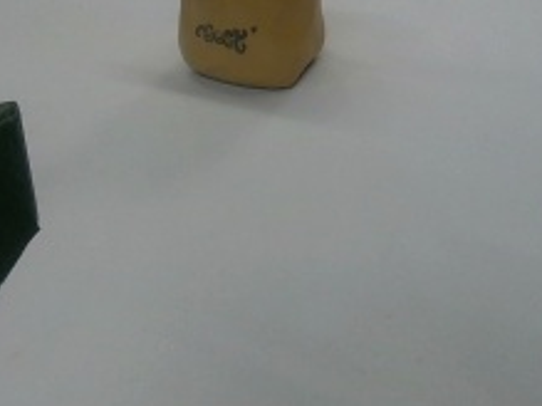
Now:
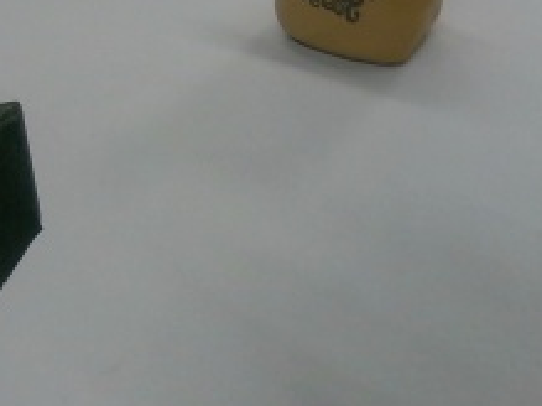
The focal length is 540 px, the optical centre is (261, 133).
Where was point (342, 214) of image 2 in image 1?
[225, 213]
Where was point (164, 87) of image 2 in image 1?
[79, 121]
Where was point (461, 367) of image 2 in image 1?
[310, 325]
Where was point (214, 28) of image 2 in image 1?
[128, 68]
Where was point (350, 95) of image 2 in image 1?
[242, 116]
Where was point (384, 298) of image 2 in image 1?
[253, 277]
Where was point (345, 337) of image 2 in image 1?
[216, 311]
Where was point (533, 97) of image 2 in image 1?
[398, 107]
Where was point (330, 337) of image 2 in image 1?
[203, 312]
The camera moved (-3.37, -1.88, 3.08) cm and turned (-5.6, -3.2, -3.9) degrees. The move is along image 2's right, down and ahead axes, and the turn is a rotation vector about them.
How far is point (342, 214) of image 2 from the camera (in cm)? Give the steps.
Match in image 1: (225, 213)
Lens distortion: small
Corrected for the turn = (225, 213) rotated by (5.6, 3.2, 3.9) degrees = (252, 158)
Parallax in x = 252 - 342 = -90 px
Pixels from centre = 252 - 261 = -9 px
Depth = (focal length × move right - pixels from centre × move ahead) / parallax = (540 × (-3.37) - (-9) × 3.08) / (-90) = (-1819.8 - (-27.72)) / (-90) = -1792.08 / (-90) = 19.9 cm
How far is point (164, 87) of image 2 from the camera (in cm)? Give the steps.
Match in image 1: (79, 121)
Lens distortion: small
Corrected for the turn = (79, 121) rotated by (5.6, 3.2, 3.9) degrees = (114, 57)
Parallax in x = 114 - 164 = -50 px
Pixels from centre = 114 - 261 = -147 px
Depth = (focal length × move right - pixels from centre × move ahead) / parallax = (540 × (-3.37) - (-147) × 3.08) / (-50) = (-1819.8 - (-452.76)) / (-50) = -1367.04 / (-50) = 27.3 cm
